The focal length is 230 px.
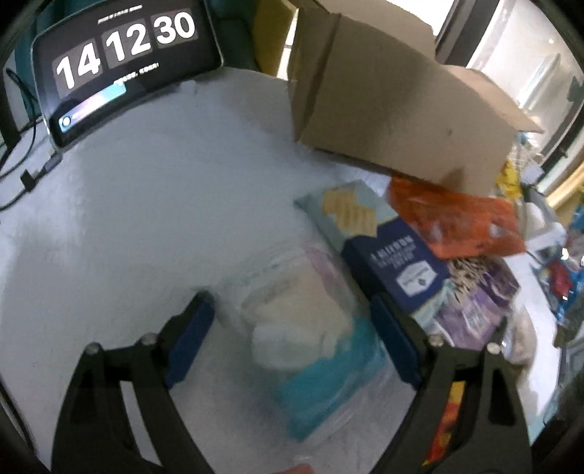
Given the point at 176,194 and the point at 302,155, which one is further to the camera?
the point at 302,155

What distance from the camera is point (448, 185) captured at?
0.190 meters

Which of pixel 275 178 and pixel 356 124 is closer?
pixel 356 124

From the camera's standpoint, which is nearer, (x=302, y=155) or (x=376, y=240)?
(x=376, y=240)

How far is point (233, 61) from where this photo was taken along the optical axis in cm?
26.8

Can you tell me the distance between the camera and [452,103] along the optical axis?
12.9 centimetres

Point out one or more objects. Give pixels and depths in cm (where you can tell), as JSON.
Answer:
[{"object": "tablet clock", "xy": [120, 61]}, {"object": "purple bag", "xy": [478, 302]}, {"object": "orange bag", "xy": [456, 222], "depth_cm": 13.5}, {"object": "dark blue cracker box", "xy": [394, 255], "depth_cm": 12.4}, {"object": "cardboard box", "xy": [397, 120], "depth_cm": 14.4}]

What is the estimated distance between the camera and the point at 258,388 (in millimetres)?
100

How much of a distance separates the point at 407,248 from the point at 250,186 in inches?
4.71

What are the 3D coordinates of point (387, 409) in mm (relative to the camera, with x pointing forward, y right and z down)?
(103, 64, 114)

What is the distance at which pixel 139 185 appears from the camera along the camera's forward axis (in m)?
0.141

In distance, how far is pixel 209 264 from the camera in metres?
0.128

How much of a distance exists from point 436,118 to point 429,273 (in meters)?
0.130

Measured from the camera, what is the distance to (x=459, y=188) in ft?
0.627

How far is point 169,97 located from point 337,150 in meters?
0.216

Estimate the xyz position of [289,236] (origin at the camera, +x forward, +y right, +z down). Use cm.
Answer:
(15.1, 0.0, 0.0)

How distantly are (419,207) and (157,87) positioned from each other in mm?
315

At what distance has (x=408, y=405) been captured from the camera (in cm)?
10.4
